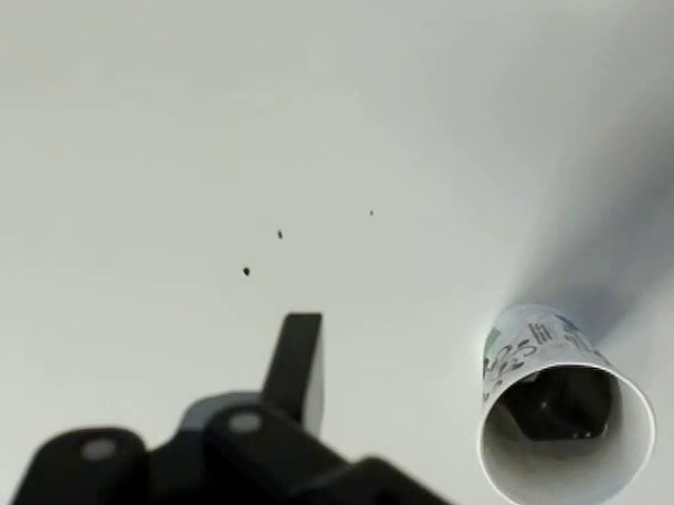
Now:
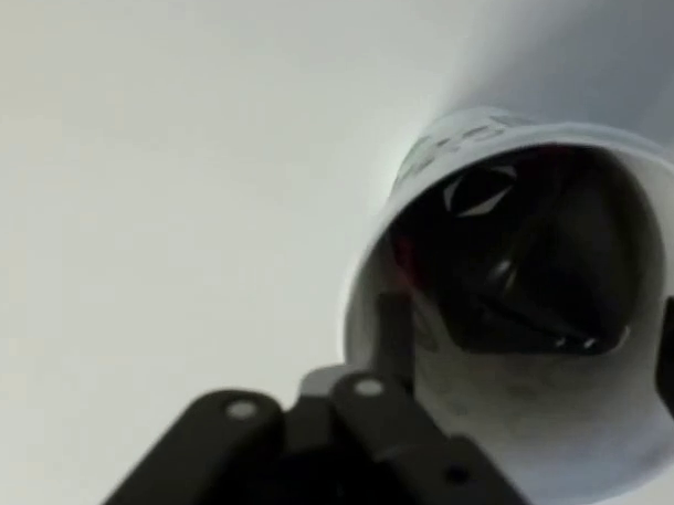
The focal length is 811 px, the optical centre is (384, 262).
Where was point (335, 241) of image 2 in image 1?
[453, 381]
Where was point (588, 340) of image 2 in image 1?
[587, 433]
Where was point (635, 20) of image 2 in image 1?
[599, 252]
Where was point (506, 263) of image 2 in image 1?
[545, 403]
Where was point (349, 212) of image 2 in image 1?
[459, 365]
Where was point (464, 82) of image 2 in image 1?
[513, 293]
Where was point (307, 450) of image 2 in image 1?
on the gripper
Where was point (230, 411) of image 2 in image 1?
on the gripper
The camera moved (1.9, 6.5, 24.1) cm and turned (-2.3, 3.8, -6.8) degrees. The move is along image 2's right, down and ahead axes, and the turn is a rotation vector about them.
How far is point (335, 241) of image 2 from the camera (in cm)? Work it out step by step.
Match in image 1: (453, 381)
Lens distortion: small
Without the rotation = (453, 381) rotated by (2.3, -3.8, 6.8) degrees = (386, 352)
Disparity in y = 352 − 241 = 111 px
Pixels from centre = 352 − 262 = 90 px
Depth = (focal length × move down − pixels from centre × move ahead) ÷ disparity = (811 × 6.5 − 90 × 24.1) ÷ 111 = (5271.5 − 2169) ÷ 111 = 3102.5 ÷ 111 = 28.0 cm
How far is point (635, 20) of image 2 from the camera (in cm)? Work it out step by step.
Match in image 1: (599, 252)
Lens distortion: small
Without the rotation = (599, 252) rotated by (2.3, -3.8, 6.8) degrees = (544, 242)
Disparity in y = 242 − 20 = 222 px
Pixels from centre = 242 − 262 = -20 px
Depth = (focal length × move down − pixels from centre × move ahead) ÷ disparity = (811 × 6.5 − (-20) × 24.1) ÷ 222 = (5271.5 − (-482)) ÷ 222 = 5753.5 ÷ 222 = 25.9 cm
